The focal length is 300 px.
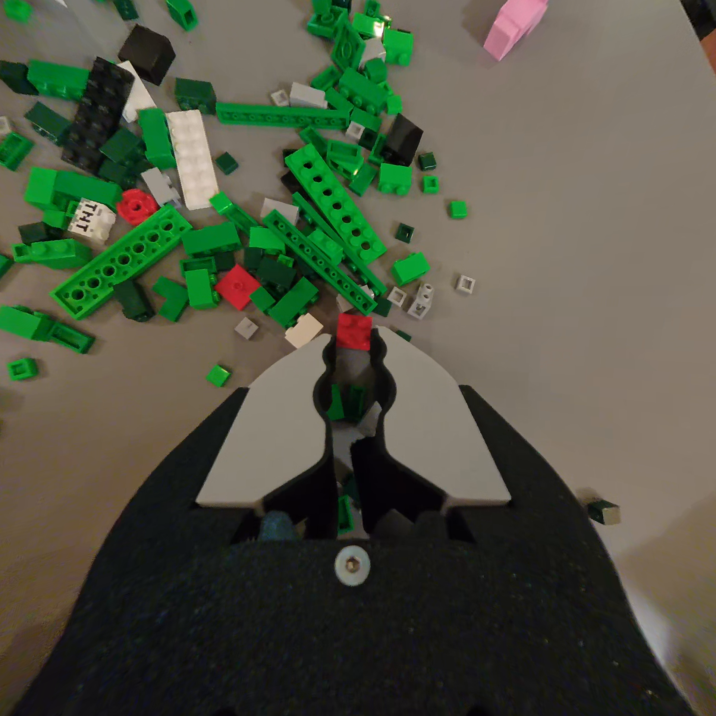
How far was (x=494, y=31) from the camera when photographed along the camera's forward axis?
16.3 centimetres

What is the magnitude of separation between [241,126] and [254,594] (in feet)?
0.627

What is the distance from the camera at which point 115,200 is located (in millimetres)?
135

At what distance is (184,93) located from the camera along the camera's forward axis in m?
0.142

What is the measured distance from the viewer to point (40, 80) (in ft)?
0.440

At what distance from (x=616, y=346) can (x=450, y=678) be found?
18.8 centimetres

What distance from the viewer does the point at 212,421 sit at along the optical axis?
3.23 inches

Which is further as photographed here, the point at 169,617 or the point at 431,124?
the point at 431,124

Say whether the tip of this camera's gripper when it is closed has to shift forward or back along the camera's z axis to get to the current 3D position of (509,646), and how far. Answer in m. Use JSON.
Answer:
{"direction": "back", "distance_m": 0.103}

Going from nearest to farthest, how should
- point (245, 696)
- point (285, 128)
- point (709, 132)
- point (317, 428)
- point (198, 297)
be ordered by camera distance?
point (245, 696)
point (317, 428)
point (198, 297)
point (285, 128)
point (709, 132)

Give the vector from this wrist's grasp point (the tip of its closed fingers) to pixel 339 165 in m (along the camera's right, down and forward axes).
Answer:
(-0.008, -0.087, 0.006)

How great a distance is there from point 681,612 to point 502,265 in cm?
20.2

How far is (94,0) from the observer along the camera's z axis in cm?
14.9

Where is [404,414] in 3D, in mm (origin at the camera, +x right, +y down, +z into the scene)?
(13, 16, 84)

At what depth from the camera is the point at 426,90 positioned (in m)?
0.167

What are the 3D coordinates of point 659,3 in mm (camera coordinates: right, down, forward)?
(192, -226, 191)

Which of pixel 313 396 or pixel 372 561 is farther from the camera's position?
pixel 313 396

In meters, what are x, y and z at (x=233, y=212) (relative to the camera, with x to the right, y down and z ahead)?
(-0.060, -0.070, 0.146)

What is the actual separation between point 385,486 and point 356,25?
0.220 meters

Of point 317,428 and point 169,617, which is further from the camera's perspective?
point 317,428

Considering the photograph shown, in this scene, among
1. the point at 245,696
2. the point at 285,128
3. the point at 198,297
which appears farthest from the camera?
the point at 285,128

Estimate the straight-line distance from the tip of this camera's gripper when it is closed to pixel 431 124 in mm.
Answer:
128

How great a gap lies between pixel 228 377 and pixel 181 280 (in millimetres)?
52

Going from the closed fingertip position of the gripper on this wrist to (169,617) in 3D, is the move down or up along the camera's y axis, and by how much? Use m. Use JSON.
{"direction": "down", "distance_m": 0.047}

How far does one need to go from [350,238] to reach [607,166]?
16.2cm

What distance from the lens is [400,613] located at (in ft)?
0.146

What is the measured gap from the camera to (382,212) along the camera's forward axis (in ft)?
0.516
